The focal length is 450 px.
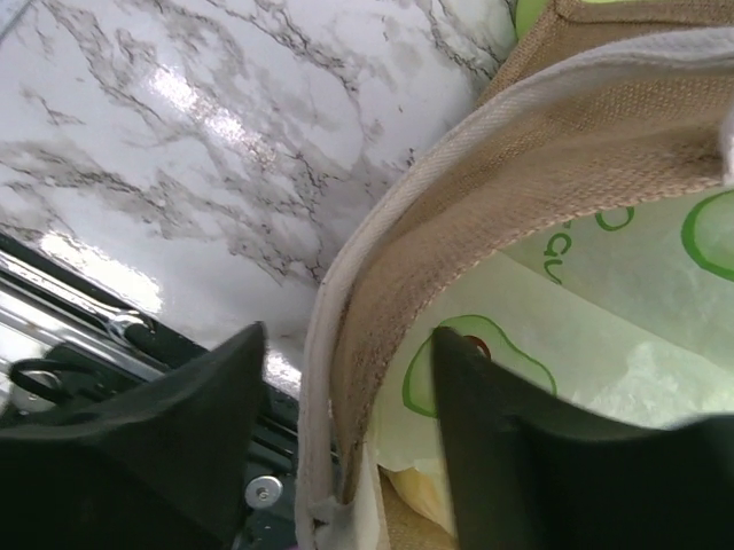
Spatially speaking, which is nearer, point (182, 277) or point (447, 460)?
point (447, 460)

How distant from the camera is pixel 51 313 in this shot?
30.0cm

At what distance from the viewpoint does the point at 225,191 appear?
32.2cm

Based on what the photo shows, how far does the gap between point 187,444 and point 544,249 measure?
0.443ft

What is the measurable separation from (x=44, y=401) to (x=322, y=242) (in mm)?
223

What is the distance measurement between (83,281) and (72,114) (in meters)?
0.109

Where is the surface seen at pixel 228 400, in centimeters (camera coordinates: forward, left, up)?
(10.2, 3.2, -2.7)

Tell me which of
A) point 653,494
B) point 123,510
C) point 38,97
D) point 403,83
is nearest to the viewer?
point 653,494

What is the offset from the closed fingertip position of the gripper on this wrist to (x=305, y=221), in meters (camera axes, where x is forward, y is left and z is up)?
(0.196, 0.043, 0.064)

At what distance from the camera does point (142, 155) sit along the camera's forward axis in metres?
0.300

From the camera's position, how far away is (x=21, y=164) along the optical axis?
27.9cm

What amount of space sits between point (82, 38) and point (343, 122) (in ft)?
0.574

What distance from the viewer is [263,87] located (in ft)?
1.043

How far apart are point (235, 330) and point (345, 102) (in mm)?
193

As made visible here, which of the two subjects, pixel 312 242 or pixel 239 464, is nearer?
pixel 239 464

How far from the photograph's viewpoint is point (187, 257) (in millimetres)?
322

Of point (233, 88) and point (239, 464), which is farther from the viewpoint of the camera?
point (233, 88)

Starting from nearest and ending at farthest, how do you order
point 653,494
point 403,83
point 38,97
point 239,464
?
1. point 653,494
2. point 239,464
3. point 38,97
4. point 403,83

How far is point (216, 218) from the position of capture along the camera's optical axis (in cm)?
32.3

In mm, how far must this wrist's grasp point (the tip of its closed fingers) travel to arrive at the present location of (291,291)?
210

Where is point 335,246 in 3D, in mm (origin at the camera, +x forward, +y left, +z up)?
(356, 27, 27)

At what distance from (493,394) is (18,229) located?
32.3 centimetres

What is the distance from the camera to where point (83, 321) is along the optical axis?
1.010ft

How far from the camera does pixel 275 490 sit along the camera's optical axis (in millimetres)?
373

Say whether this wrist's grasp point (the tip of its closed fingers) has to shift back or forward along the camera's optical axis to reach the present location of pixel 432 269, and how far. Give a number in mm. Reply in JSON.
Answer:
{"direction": "back", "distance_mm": 45}

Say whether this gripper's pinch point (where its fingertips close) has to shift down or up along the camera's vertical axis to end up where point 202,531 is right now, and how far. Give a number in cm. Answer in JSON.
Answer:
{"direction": "down", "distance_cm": 3.1}

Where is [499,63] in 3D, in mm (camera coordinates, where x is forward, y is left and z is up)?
(377, -109, 183)
